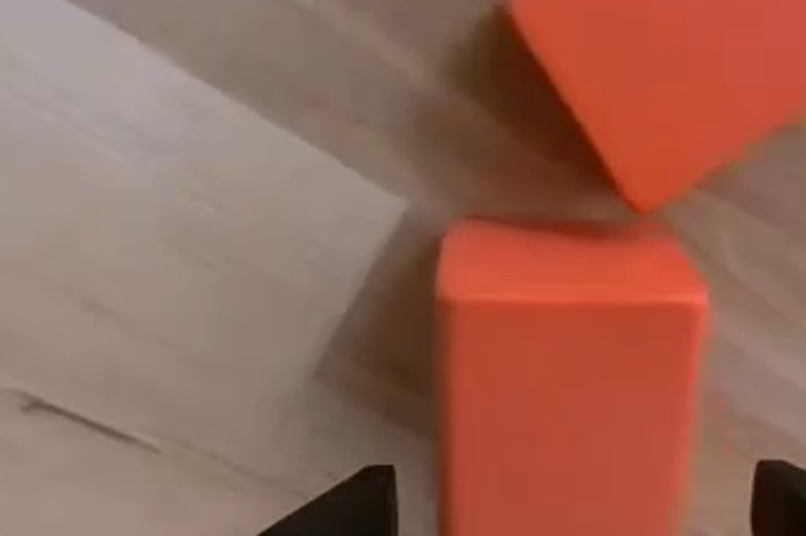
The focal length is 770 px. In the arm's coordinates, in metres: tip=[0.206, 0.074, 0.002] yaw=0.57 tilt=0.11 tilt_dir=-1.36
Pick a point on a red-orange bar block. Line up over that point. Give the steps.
Red-orange bar block: at (567, 456)
Going straight down, the gripper lands at: (588, 492)
Error right in the image ≈ -0.004 m
Error up in the image ≈ 0.016 m
Image right, in the arm's axes = (cos(yaw), sin(yaw)) = (cos(0.57), sin(0.57)) = (0.842, 0.540)
Image up, in the arm's axes = (-sin(yaw), cos(yaw)) = (-0.540, 0.842)
Move = error right × image right + error up × image up = -0.004 × (0.842, 0.540) + 0.016 × (-0.540, 0.842) = (-0.012, 0.011) m
Goal = tip + move = (0.206, 0.074) + (-0.012, 0.011) = (0.194, 0.085) m
Distance to move = √((-0.012)² + 0.011²) = 0.016 m
Lined up to begin with (within 0.02 m)? 0.016 < 0.02, so yes
